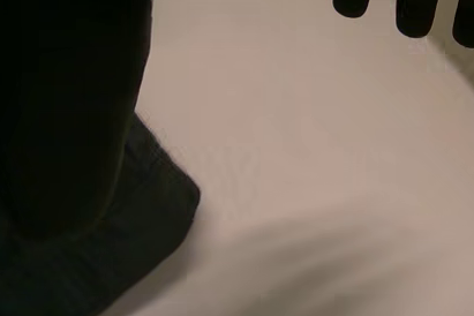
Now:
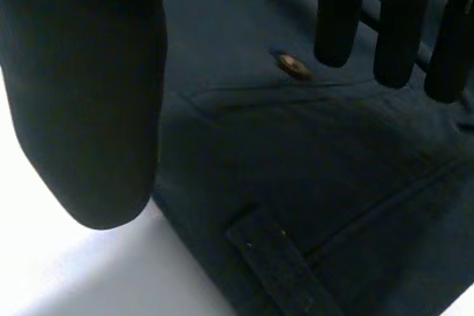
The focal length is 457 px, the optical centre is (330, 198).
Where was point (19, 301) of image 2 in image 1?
out of view
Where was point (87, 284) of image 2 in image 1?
out of view
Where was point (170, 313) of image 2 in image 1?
out of view
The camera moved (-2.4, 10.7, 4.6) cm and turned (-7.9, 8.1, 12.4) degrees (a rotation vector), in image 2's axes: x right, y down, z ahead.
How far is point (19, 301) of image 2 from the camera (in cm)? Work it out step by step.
In image 1: out of view, so can't triangulate
Depth by eye ≈ 12.2 cm
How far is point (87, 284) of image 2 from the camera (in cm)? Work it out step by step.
In image 1: out of view, so can't triangulate
Depth by eye ≈ 13.2 cm
